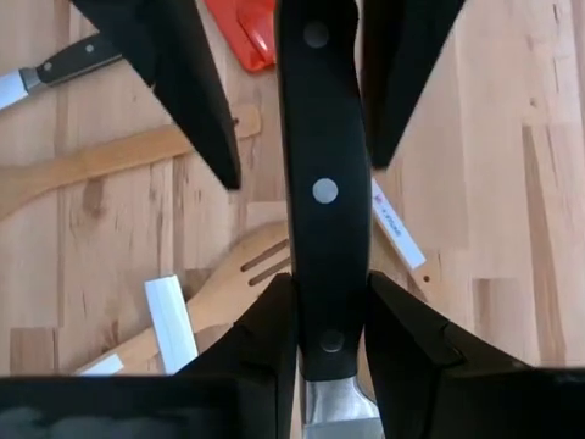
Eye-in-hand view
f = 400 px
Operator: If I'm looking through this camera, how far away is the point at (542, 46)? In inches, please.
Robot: Its depth is about 11.7 in.
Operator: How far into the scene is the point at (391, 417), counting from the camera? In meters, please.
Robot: Looks like 0.078 m.
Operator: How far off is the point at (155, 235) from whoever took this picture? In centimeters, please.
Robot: Around 30.8 cm.
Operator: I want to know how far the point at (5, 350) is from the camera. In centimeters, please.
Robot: Somewhere near 30.8 cm.
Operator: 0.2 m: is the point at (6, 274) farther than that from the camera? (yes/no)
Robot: yes
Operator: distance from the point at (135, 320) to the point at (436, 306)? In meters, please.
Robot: Estimated: 0.227 m.
